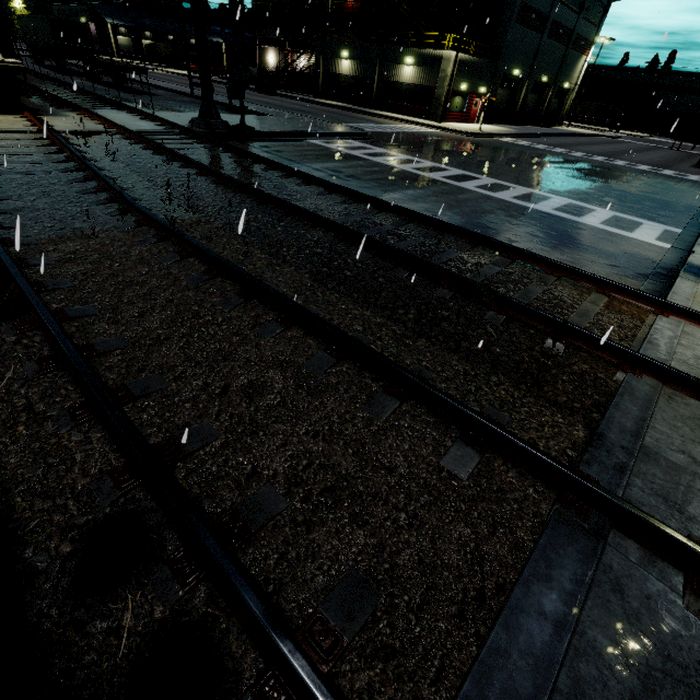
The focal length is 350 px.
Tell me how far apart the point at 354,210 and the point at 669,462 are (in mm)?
7030

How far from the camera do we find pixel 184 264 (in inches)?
202

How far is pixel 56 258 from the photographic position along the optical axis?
487 cm

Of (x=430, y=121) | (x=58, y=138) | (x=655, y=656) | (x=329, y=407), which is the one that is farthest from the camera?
(x=430, y=121)

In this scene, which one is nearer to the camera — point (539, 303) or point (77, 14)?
point (539, 303)

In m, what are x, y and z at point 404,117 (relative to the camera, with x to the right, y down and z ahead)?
(4.82, -20.69, 31.16)

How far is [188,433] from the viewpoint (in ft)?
9.03

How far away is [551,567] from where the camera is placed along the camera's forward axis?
219 cm

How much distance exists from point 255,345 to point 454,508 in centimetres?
249

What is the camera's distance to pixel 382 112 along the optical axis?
33.6m

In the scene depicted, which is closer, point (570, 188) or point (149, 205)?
point (149, 205)

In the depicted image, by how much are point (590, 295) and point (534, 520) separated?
4503mm

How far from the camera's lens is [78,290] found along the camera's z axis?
4.29 metres

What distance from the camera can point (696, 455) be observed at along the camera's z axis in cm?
310

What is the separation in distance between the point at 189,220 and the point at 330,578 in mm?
6680

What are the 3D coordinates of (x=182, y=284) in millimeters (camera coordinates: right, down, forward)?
(-2234, -866, 4656)

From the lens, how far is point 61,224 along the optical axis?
5.82 m

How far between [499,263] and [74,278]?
21.4 ft

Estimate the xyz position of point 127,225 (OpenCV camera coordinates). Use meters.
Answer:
(-3.80, -2.12, 5.98)

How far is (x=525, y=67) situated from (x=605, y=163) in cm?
2299

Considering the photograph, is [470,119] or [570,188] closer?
[570,188]

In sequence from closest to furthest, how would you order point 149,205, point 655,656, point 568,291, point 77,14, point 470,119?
1. point 655,656
2. point 568,291
3. point 149,205
4. point 470,119
5. point 77,14

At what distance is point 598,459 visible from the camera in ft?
9.53
